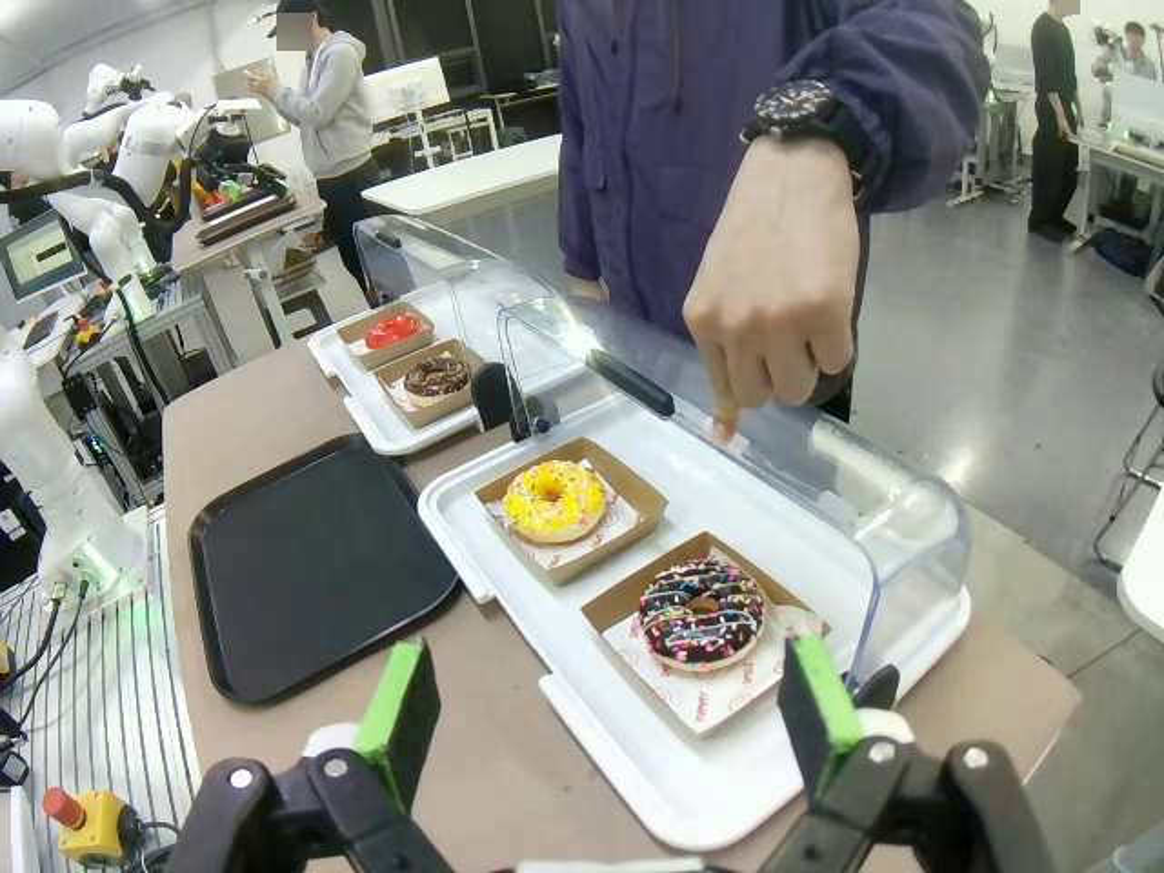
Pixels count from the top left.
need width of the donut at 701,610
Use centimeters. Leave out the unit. 9.1
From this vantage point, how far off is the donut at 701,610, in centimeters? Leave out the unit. 46.4
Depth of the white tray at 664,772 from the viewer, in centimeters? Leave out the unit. 39.9
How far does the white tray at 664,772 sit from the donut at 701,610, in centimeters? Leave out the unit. 12.2
